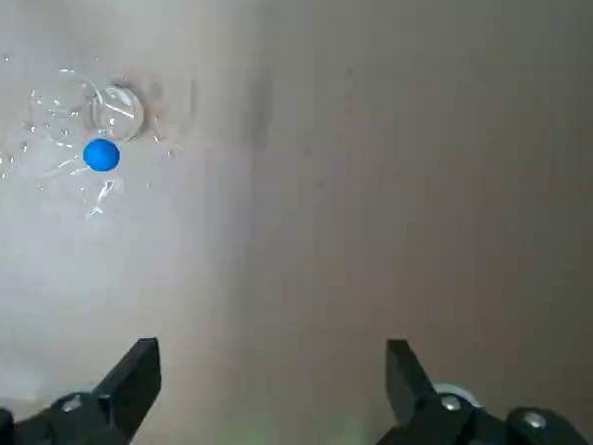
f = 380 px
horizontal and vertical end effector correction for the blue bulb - 0.190 metres left and 0.082 metres up
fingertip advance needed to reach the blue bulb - 0.240 metres
